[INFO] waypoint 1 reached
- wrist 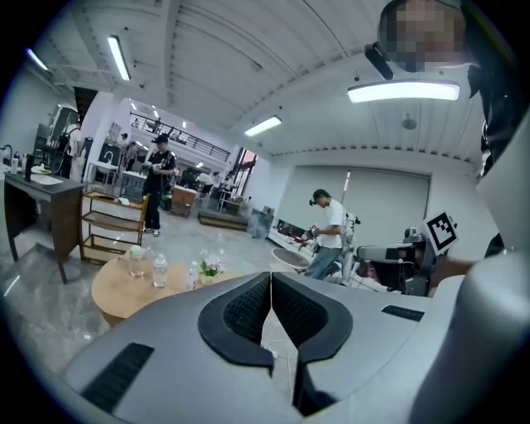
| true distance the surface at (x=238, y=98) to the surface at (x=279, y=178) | 2.51 m |
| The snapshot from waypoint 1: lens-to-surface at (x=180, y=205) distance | 2.97 m |
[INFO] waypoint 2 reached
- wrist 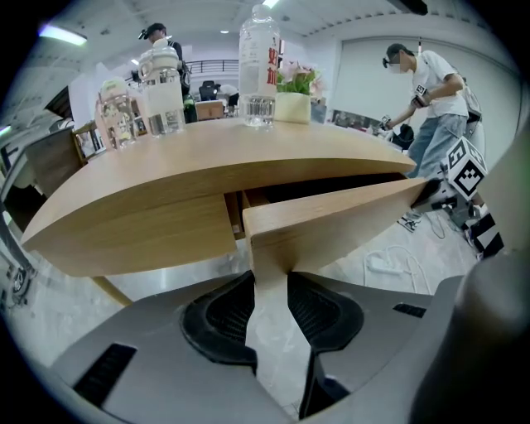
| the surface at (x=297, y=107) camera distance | 0.25 m |
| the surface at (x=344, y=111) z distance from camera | 2.05 m |
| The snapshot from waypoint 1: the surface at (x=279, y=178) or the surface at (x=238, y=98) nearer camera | the surface at (x=238, y=98) |
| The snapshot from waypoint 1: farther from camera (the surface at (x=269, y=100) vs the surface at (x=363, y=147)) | the surface at (x=363, y=147) |
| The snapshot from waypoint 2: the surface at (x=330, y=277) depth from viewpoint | 0.43 m |
